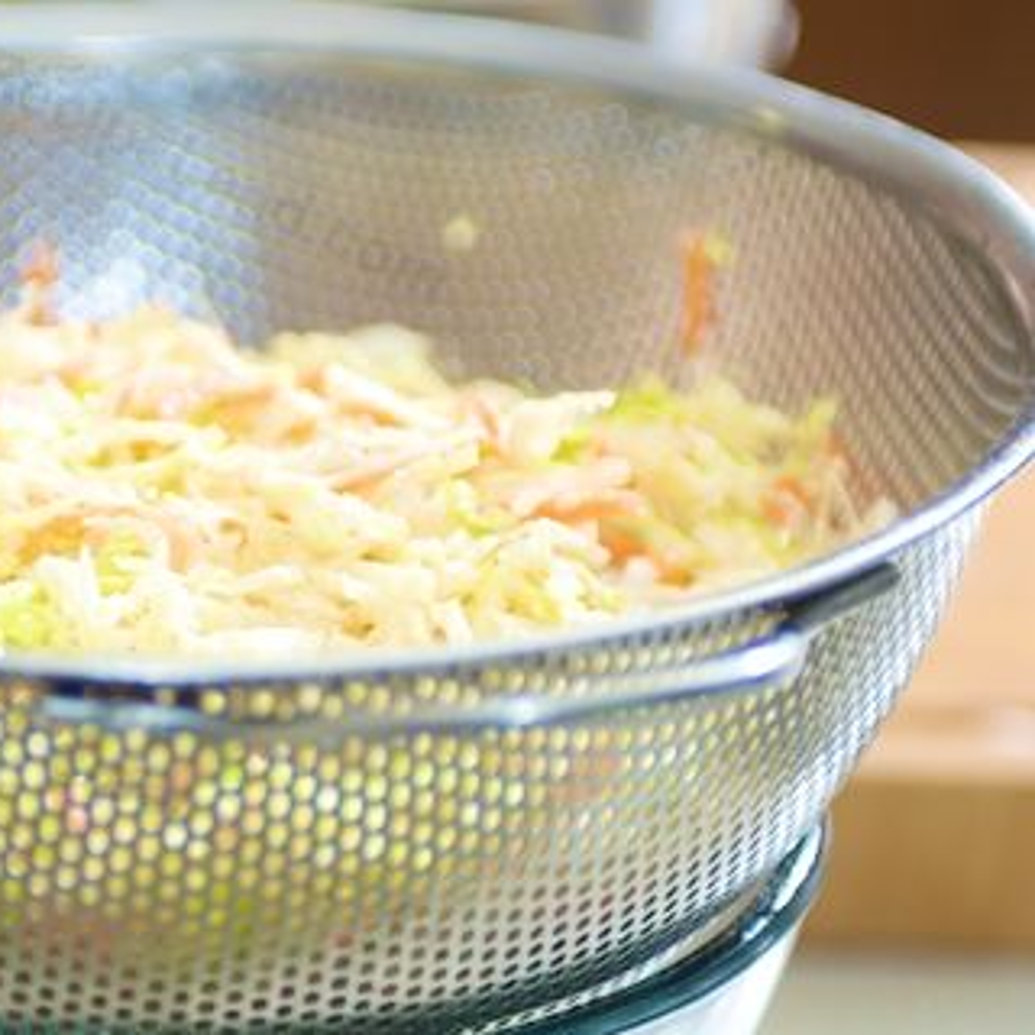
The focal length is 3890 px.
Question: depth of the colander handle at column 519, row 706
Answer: I'd say 19.3 in.

